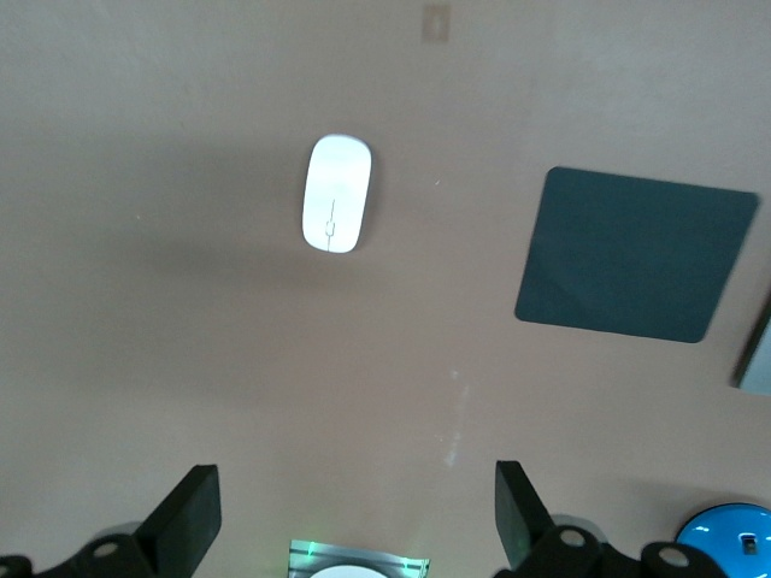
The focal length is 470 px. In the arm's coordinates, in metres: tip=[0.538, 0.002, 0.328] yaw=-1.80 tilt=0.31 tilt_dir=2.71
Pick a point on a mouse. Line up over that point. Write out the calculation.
Mouse: pixel (341, 157)
Going straight down, the gripper lands at: (398, 231)
Error right in the image ~ -0.053 m
Error up in the image ~ 0.074 m
Image right, in the arm's axes = (cos(yaw), sin(yaw)) = (cos(-1.80), sin(-1.80)) = (-0.227, -0.974)
Image up, in the arm's axes = (-sin(yaw), cos(yaw)) = (0.974, -0.227)
Move = error right * image right + error up * image up = -0.053 * (-0.227, -0.974) + 0.074 * (0.974, -0.227) = (0.084, 0.035) m
Goal = tip + move = (0.538, 0.002) + (0.084, 0.035) = (0.622, 0.037) m
Distance to move = sqrt(0.084**2 + 0.035**2) = 0.091 m
Already lined up (within 0.02 m)? 0.091 >= 0.02, so no
